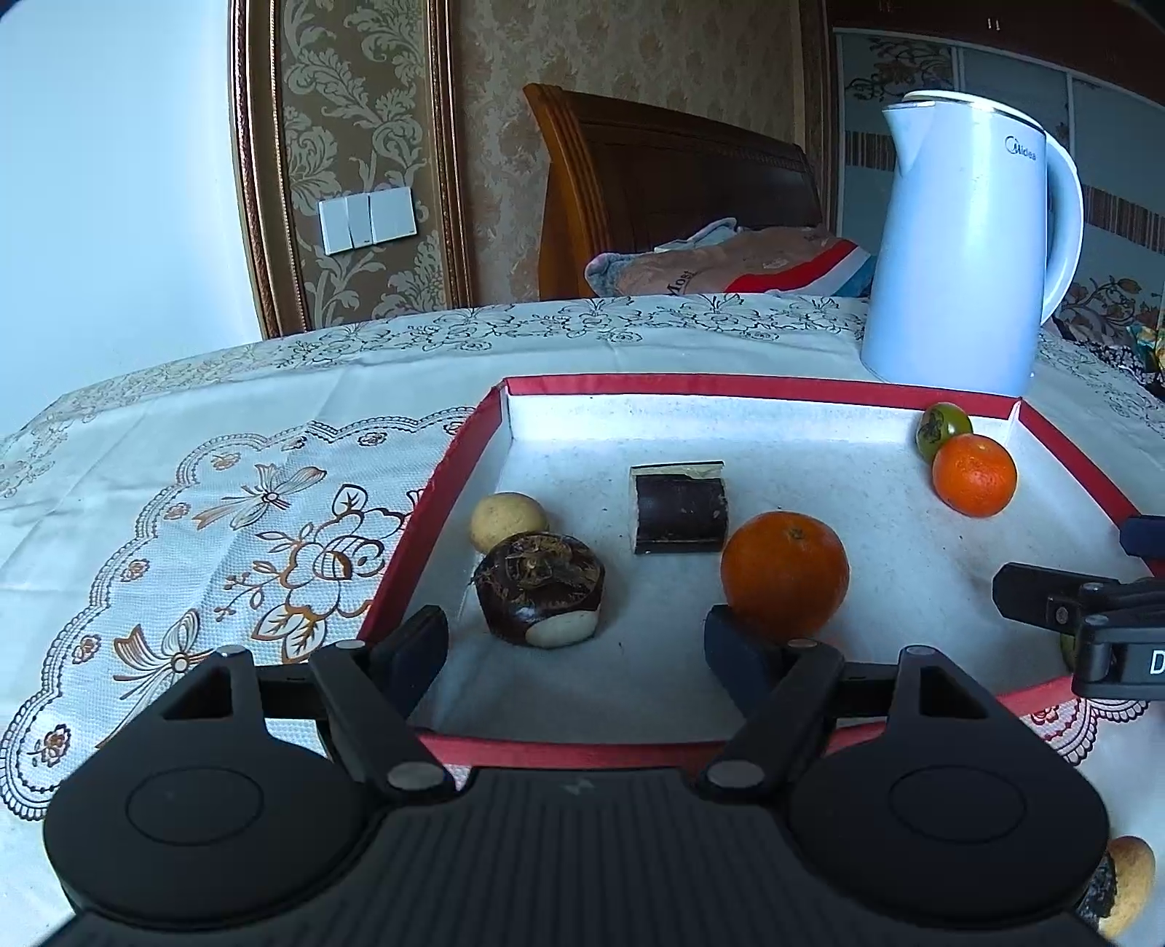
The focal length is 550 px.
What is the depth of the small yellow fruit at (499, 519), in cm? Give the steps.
Real span ≈ 2.7 cm
Edge pixels: (469, 531), (540, 504)
Span in pixels = sqrt((540 - 469)^2 + (531 - 504)^2) = 76 px
Depth = focal length * real span / span in pixels = 550 * 2.7 / 76 = 19.5 cm
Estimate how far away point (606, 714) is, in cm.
14.7
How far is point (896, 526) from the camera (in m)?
0.210
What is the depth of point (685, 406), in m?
0.268
